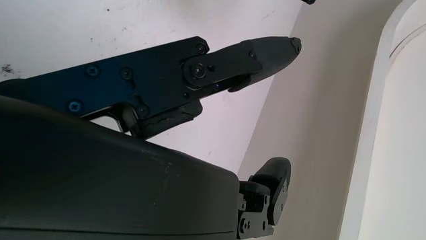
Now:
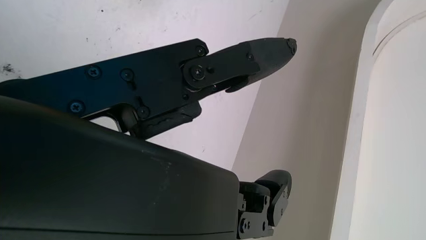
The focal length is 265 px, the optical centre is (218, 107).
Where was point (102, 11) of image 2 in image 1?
[108, 10]
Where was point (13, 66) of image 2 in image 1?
[12, 66]
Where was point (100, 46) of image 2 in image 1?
[105, 46]
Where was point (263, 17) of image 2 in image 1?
[275, 17]
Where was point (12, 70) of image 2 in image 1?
[11, 71]
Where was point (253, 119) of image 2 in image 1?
[262, 121]
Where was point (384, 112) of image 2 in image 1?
[398, 119]
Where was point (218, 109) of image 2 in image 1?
[226, 111]
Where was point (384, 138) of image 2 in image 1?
[397, 146]
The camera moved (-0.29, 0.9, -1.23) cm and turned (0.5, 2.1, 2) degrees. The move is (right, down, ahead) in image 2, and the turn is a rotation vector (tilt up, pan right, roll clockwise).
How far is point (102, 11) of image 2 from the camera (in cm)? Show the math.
Same point in image 1: (108, 10)
Lens distortion: small
Without the rotation = (108, 10) rotated by (-0.5, -2.1, -2) degrees = (93, 15)
Shift in x = 93 − 102 = -9 px, too small to triangulate
Estimated depth ≈ 26.8 cm
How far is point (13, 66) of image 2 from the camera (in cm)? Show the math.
Same point in image 1: (12, 66)
Lens distortion: small
Without the rotation = (12, 66) rotated by (-0.5, -2.1, -2) degrees = (-5, 75)
Shift in x = -5 − 13 = -18 px
Pixels from centre = -5 − 218 = -223 px
Depth = (focal length × move right − pixels from centre × move ahead) ÷ shift = (265 × (-0.29) − (-223) × (-1.23)) ÷ (-18) = (-76.85 − 274.29) ÷ (-18) = -351.14 ÷ (-18) = 19.5 cm
